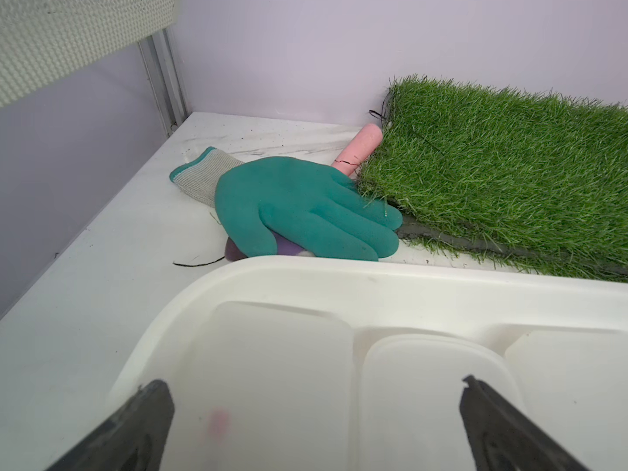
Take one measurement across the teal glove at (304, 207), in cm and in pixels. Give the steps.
Actual size ≈ 15.4 cm
Edges: (215, 204), (397, 211)
Size in the image = √((397 − 215)² + (211 − 204)²) = 182 px
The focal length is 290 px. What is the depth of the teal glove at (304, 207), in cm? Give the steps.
Distance = focal length × actual size ÷ size in the image = 290 × 15.4 ÷ 182 = 24.5 cm
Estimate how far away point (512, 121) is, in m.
0.34
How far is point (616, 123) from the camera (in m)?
0.33
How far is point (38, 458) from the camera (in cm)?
14.8
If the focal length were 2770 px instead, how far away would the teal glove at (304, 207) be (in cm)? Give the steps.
Distance = focal length × actual size ÷ size in the image = 2770 × 15.4 ÷ 182 = 234.4 cm
